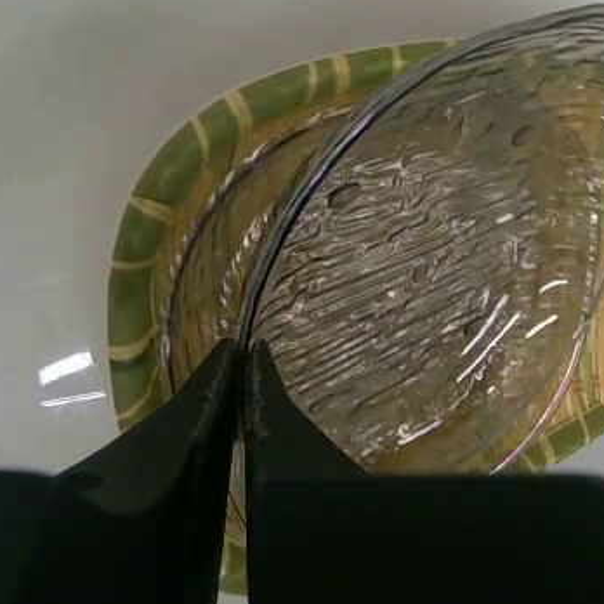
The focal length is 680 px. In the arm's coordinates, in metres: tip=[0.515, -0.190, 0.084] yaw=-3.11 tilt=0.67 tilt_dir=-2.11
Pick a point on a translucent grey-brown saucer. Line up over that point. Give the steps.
Translucent grey-brown saucer: at (459, 252)
Going straight down, the gripper lands at: (200, 307)
Gap right in the image: about 0.071 m
Gap up in the image: about 0.010 m
Image right, in the arm's axes = (cos(yaw), sin(yaw)) = (cos(-3.11), sin(-3.11)) = (-1.000, -0.032)
Image up, in the arm's axes = (-sin(yaw), cos(yaw)) = (0.032, -1.000)
Move = gap right * image right + gap up * image up = 0.071 * (-1.000, -0.032) + 0.010 * (0.032, -1.000) = (-0.071, -0.012) m
Target = tip + move = (0.515, -0.190) + (-0.071, -0.012) = (0.444, -0.202) m
Distance to move = sqrt((-0.071)^2 + (-0.012)^2) = 0.072 m
Lined up to begin with (within 0.02 m)? 0.072 >= 0.02, so no
